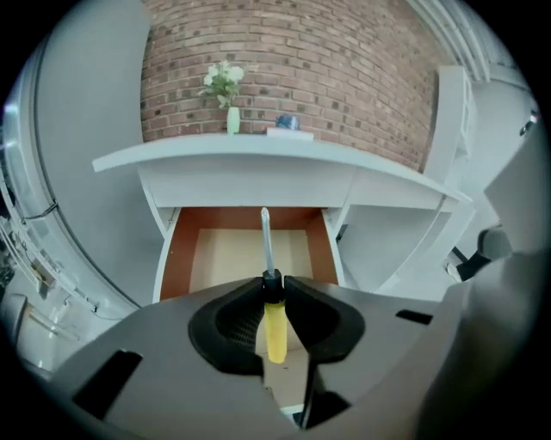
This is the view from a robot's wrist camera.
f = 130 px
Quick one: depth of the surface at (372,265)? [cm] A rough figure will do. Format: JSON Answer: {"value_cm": 64}
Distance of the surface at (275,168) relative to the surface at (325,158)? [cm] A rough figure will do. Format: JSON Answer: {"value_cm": 6}
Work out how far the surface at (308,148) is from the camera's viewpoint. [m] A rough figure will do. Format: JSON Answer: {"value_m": 0.10}
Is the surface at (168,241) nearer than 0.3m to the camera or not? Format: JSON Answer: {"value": true}
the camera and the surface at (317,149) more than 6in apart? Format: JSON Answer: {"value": false}
